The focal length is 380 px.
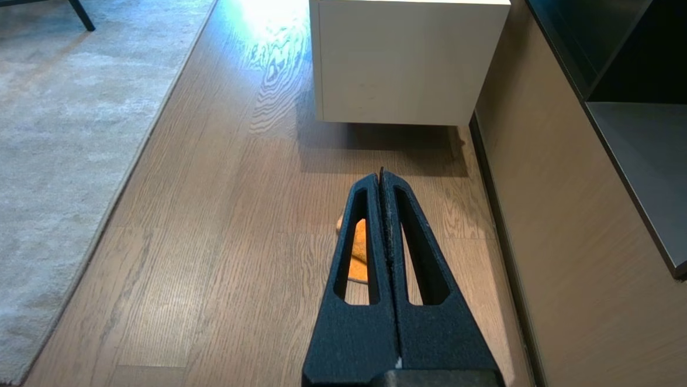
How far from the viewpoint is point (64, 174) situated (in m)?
0.95

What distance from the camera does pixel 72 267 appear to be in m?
0.79

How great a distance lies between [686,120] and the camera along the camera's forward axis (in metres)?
0.53

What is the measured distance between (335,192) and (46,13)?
1.39 metres

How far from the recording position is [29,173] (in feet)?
3.11

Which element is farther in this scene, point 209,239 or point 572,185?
point 209,239

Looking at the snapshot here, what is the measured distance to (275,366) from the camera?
0.68m

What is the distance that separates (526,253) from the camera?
0.72m

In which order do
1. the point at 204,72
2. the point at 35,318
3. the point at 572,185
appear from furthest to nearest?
the point at 204,72, the point at 35,318, the point at 572,185

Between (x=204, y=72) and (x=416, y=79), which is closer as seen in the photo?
(x=416, y=79)

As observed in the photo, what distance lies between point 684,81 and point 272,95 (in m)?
0.97

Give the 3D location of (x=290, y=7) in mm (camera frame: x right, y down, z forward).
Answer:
(-219, -751, 1517)

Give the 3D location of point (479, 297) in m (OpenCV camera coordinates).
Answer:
(0.278, 0.214, 0.766)

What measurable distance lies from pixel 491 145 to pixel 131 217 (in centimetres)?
88.0

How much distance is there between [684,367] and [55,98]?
1.51 metres

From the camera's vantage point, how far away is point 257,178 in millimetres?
959

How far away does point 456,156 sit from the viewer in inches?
40.32

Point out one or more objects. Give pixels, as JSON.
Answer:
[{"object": "cloth", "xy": [358, 252]}]
